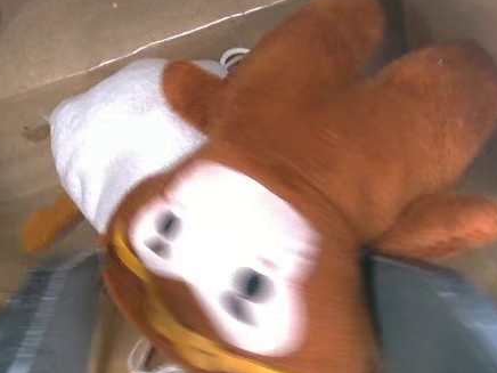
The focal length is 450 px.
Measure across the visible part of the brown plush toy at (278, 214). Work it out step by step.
Actual size ≈ 10.9 cm
Edges: (163, 350), (421, 49)
Size in the image = √((421 − 163)² + (350 − 49)²) = 396 px
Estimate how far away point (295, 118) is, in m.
0.108
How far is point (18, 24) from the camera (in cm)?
22.7
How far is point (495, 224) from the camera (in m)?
0.101
